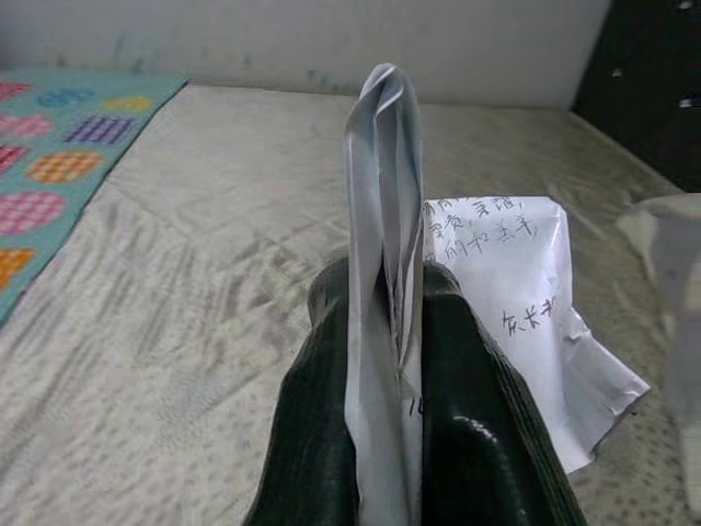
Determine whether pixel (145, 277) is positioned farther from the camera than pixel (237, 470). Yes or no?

yes

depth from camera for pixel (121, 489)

40 centimeters

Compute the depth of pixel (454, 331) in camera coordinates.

7 centimeters

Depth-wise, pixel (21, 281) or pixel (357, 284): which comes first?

pixel (357, 284)

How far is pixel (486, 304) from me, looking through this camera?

12 centimeters

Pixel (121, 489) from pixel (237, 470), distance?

10 centimeters

